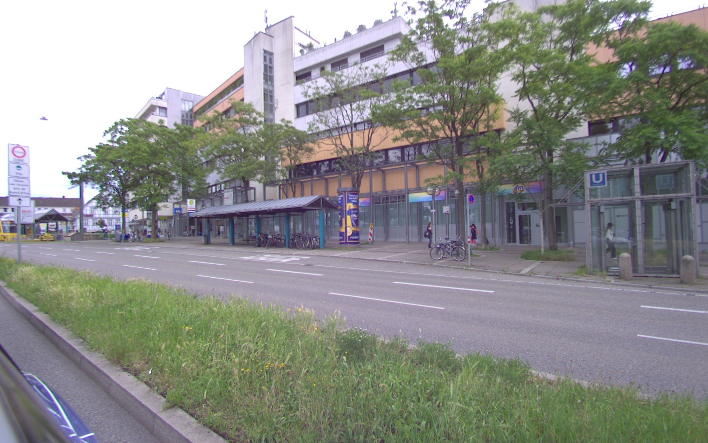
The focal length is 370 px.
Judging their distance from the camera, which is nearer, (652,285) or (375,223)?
(652,285)

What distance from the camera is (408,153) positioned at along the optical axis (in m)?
37.4

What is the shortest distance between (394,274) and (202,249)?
20478 mm

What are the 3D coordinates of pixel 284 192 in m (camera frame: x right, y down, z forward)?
(-7.18, -2.96, 41.08)

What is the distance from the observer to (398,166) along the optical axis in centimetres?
3286

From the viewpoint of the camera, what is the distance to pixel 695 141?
12.2 m

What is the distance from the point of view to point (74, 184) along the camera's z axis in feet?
136

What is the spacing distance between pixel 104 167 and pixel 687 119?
135 feet

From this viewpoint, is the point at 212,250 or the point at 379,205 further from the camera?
the point at 379,205

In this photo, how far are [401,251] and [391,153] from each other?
14099mm

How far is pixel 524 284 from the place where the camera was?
1138 cm

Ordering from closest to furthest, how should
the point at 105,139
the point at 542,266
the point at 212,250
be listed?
the point at 542,266, the point at 212,250, the point at 105,139

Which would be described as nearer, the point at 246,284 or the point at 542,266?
the point at 246,284

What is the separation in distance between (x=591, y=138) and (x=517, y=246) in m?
8.42

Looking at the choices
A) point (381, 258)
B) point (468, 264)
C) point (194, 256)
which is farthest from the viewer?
point (194, 256)

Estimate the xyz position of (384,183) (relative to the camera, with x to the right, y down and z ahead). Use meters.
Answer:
(3.24, -3.28, 33.45)

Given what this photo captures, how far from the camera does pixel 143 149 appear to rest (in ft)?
114

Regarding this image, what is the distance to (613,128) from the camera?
29.3 m

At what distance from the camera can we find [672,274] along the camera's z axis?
36.8 feet

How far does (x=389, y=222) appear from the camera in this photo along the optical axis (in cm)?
3354

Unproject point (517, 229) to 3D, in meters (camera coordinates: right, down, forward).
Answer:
(12.50, 0.64, 27.20)

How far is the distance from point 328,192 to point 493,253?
1981 centimetres

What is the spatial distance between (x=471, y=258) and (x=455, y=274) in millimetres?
5107
